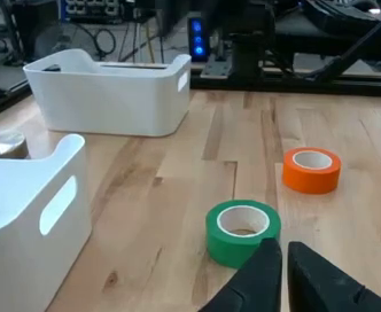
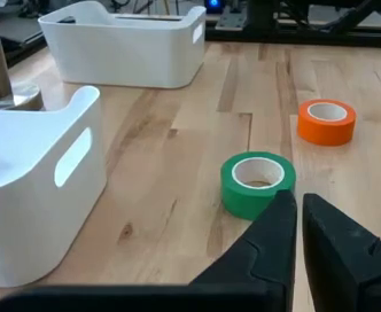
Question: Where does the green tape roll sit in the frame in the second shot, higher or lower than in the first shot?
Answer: higher

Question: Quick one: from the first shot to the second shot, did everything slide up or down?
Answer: up

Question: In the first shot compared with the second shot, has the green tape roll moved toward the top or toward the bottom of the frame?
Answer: toward the bottom

